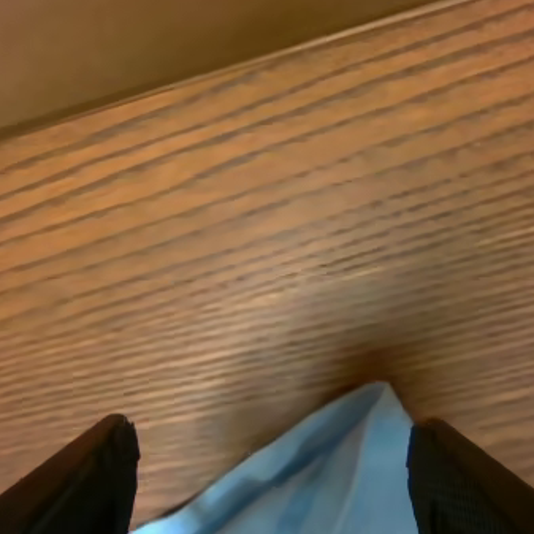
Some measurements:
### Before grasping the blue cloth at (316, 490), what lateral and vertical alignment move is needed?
right by 0.5 inches, down by 2.3 inches

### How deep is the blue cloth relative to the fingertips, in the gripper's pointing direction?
about 1.6 inches

